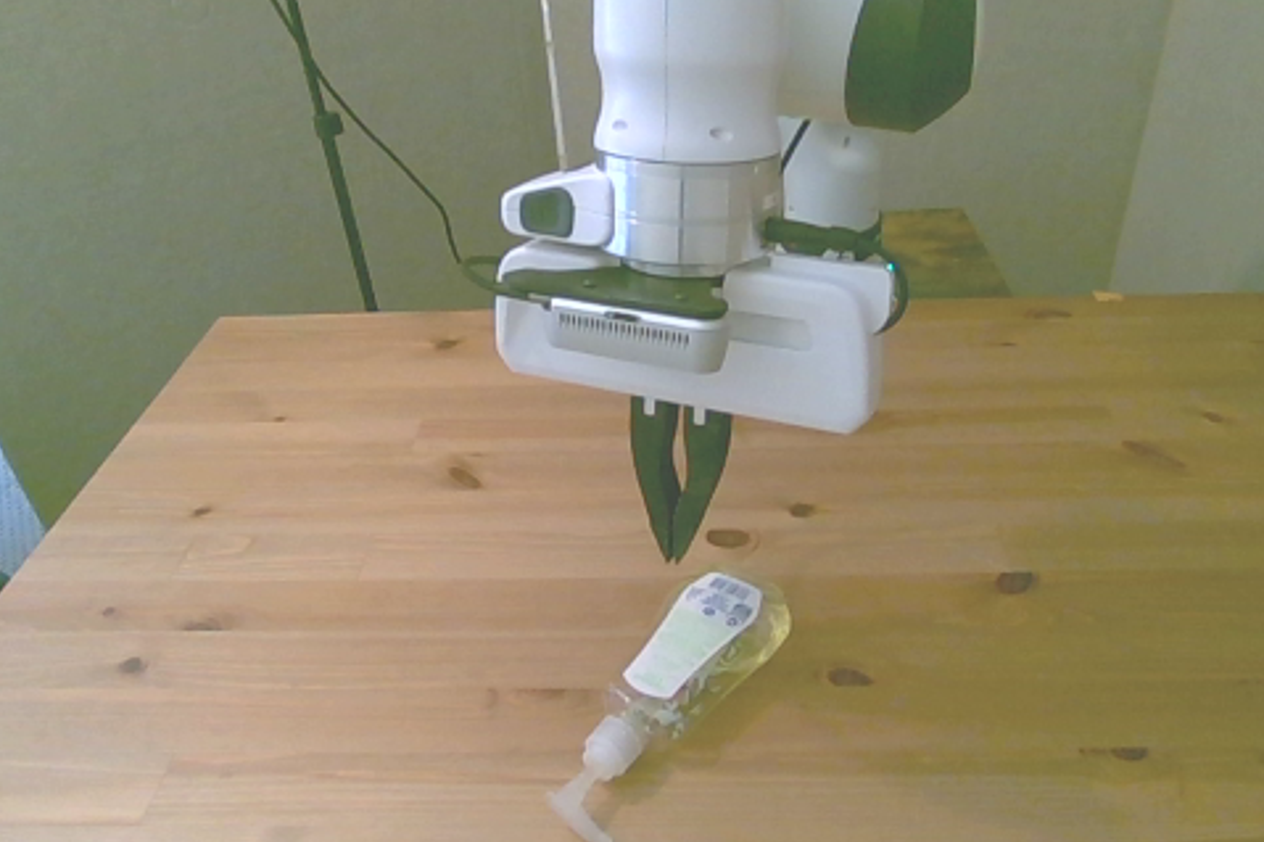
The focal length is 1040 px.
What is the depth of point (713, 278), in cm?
48.5
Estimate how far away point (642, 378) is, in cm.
52.0
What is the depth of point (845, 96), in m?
0.51
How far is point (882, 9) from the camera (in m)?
0.48
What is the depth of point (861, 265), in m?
0.47
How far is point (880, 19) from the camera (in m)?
0.48
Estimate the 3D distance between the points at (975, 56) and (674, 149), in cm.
16.4
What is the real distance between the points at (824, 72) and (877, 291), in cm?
11.3
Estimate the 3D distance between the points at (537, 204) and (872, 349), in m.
0.17
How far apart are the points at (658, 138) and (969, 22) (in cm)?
16.4
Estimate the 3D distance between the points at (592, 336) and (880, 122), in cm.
17.9
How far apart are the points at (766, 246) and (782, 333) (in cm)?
4.1
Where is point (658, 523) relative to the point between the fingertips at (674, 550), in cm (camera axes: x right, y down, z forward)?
-0.8, -1.7, -1.5
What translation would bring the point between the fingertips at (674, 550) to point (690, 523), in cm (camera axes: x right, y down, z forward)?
0.8, -1.8, -2.3
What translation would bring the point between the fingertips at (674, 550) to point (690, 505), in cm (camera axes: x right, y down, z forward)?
0.8, -2.8, -2.8
